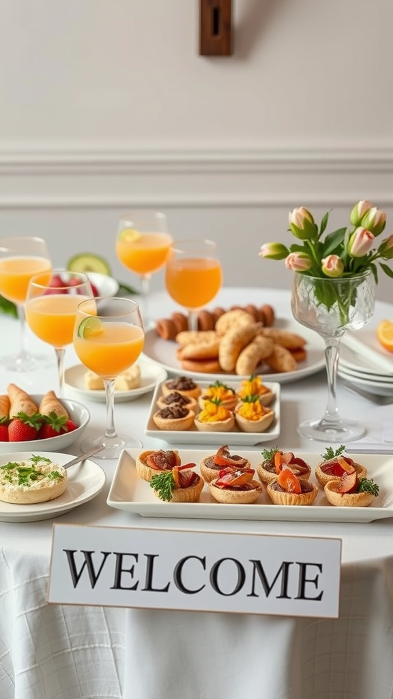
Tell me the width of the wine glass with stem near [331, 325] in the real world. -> around 0.09 m
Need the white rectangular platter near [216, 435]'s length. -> around 0.16 m
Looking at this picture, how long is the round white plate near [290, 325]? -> around 0.26 m
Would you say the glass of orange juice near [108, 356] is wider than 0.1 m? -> no
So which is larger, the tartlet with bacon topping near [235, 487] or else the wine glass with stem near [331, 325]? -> the wine glass with stem
